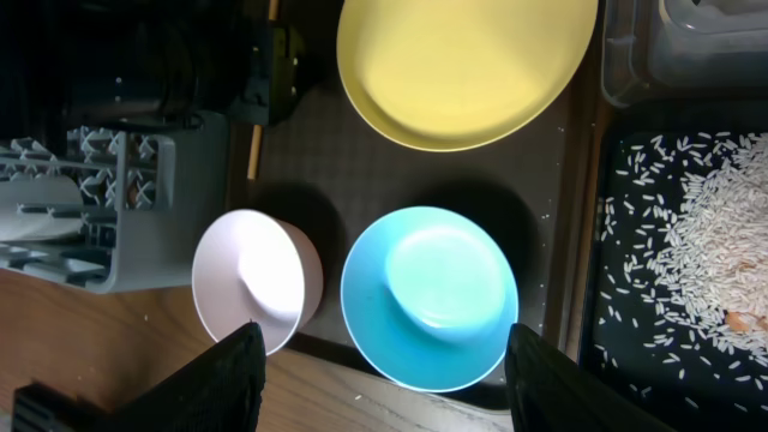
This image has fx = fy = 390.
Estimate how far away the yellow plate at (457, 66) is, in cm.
28.7
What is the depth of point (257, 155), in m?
0.368
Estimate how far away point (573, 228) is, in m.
0.257
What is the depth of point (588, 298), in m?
0.254
